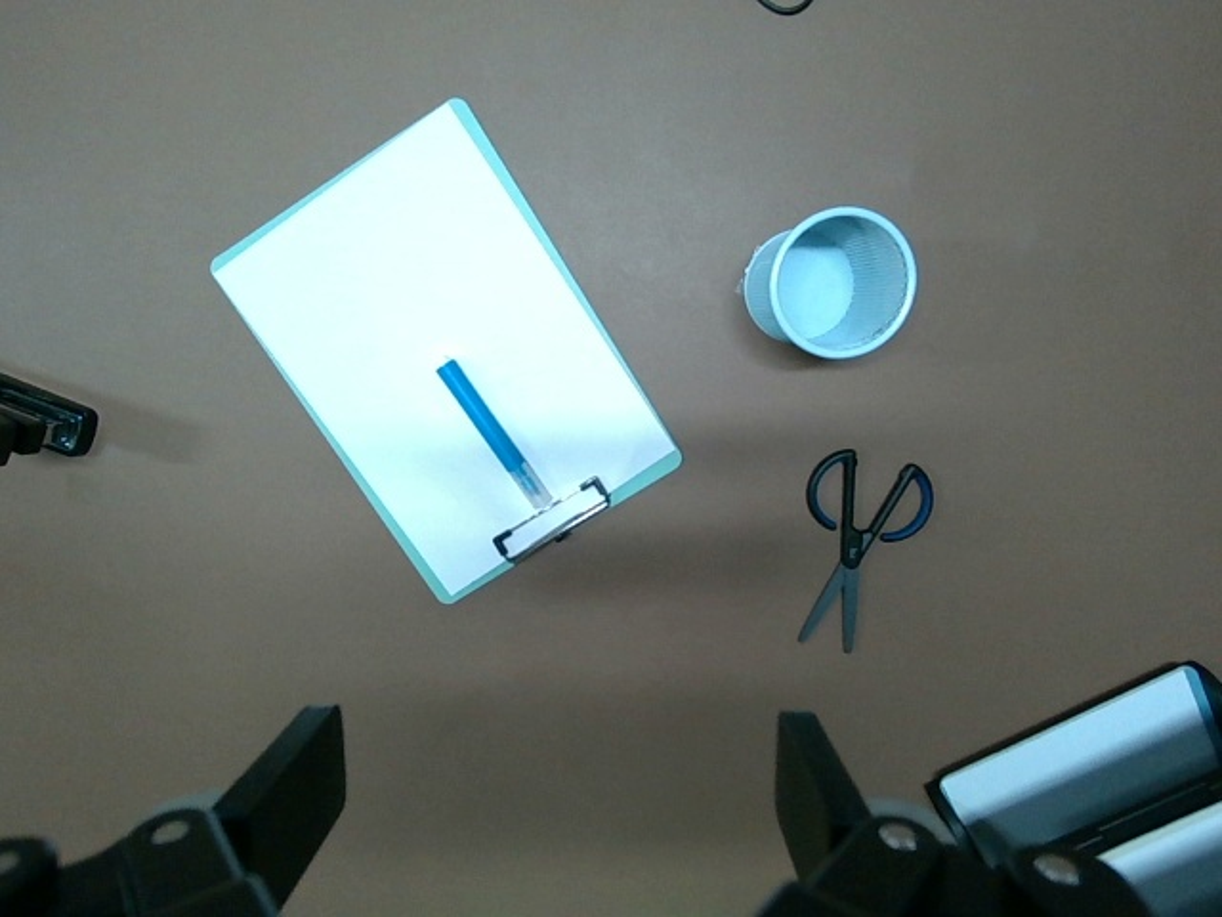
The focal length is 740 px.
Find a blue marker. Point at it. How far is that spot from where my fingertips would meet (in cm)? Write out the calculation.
Where the fingertips would meet: at (567, 731), depth ≈ 16.4 cm
Blue marker: at (451, 373), depth ≈ 53.8 cm
Forward = object depth - fingertip depth = 53.8 - 16.4 = 37.4 cm
Right of the fingertips ≈ -10.9 cm
Down from the fingertips ≈ -12.4 cm
Distance = √(forward² + right² + down²) = √(37.4² + (-10.9)² + (-12.4)²) = 40.9 cm
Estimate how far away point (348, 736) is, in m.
0.60
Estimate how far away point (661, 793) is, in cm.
61.7
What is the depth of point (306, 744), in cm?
13.0
